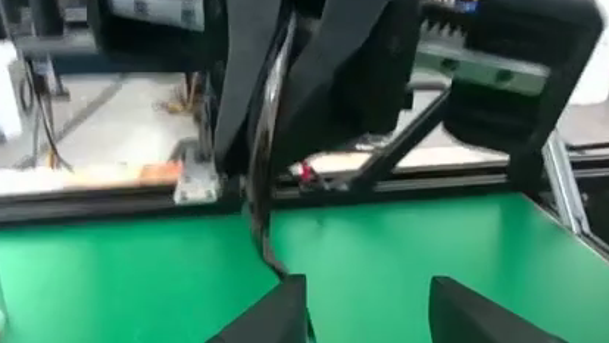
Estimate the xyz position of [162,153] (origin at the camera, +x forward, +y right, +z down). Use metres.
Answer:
(3.153, -0.916, -0.108)

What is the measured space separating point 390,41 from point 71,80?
2.982 ft

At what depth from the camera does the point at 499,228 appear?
0.52m

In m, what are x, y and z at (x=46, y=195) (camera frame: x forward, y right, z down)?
(0.593, -0.315, 0.030)

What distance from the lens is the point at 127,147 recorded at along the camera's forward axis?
3.24 m

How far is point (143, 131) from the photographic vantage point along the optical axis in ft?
11.68

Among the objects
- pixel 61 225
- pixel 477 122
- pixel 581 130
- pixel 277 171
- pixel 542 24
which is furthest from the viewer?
pixel 581 130

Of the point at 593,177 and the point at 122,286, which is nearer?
the point at 122,286

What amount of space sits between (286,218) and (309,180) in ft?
0.21

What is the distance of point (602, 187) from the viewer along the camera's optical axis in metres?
0.61

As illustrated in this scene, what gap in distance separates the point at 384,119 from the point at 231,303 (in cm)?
28.5

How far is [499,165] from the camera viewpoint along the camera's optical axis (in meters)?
0.64

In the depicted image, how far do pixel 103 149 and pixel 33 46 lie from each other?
2469mm

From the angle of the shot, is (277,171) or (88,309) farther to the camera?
(88,309)

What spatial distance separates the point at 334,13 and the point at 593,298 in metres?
0.39

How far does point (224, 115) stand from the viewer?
130 millimetres

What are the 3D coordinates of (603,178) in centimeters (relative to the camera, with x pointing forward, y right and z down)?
(61.0, 39.6, 0.9)

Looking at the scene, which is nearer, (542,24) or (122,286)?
(542,24)

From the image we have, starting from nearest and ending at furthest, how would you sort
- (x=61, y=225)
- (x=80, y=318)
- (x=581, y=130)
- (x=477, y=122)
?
(x=477, y=122), (x=80, y=318), (x=61, y=225), (x=581, y=130)

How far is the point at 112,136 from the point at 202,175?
3093 millimetres

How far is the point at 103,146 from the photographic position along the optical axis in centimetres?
326.7

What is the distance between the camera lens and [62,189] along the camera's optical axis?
2.011 ft

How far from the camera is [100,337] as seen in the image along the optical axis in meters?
0.37
